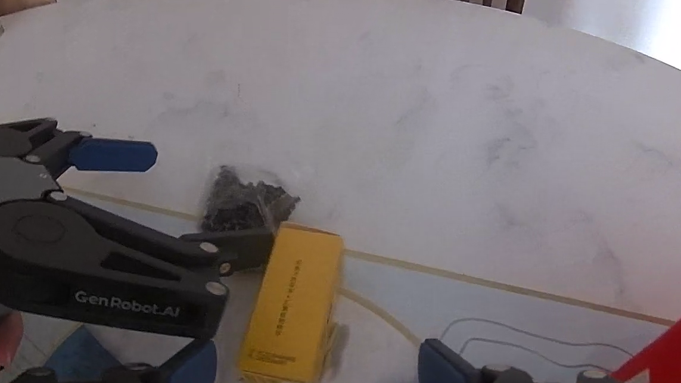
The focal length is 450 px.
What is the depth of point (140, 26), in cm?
40.6
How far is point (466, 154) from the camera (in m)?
0.261
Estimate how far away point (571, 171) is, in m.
0.247
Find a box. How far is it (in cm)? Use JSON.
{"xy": [286, 342], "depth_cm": 17.4}
